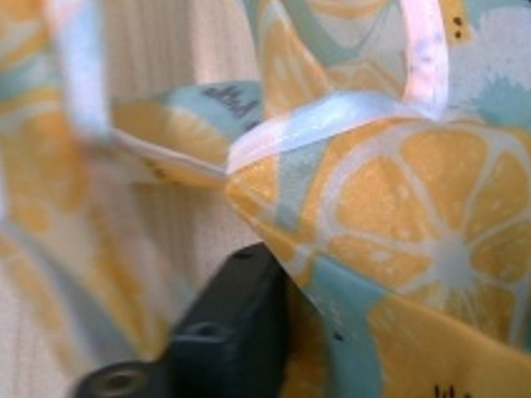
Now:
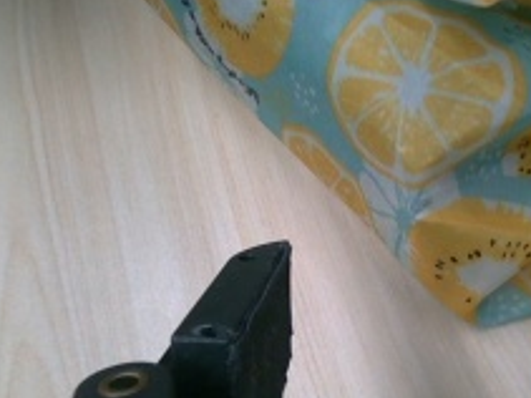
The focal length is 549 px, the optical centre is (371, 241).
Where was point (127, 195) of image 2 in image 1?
[242, 3]
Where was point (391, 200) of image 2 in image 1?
moved
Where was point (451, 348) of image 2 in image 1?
out of view
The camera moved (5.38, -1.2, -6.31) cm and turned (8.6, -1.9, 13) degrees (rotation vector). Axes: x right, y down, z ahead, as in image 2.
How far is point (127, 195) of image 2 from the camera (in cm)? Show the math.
Match in image 1: (242, 3)
Lens distortion: small
With the camera's turn undone = (242, 3) rotated by (-8.6, 1.9, -13) degrees = (228, 127)
Shift in x = 228 - 127 = 101 px
Pixels from centre = 228 - 371 = -143 px
Depth = (focal length × move right - pixels from centre × move ahead) / shift = (549 × 5.38 - (-143) × (-6.31)) / 101 = (2953.62 - 902.33) / 101 = 2051.29 / 101 = 20.3 cm
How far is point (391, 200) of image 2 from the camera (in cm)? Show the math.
Match in image 1: it moved, so can't triangulate
Estimated depth ≈ 14.6 cm
